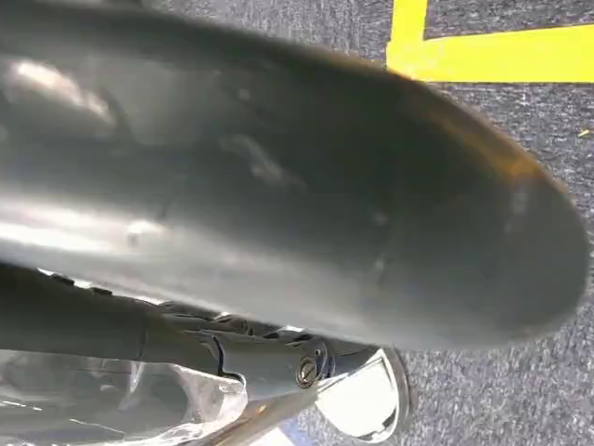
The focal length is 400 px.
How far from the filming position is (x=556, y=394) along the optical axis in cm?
54.7

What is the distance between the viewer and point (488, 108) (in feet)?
1.592

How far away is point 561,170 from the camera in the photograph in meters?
0.453

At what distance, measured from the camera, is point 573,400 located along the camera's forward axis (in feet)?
1.752

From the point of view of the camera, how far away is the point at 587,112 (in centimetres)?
42.2

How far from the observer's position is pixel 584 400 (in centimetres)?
52.5
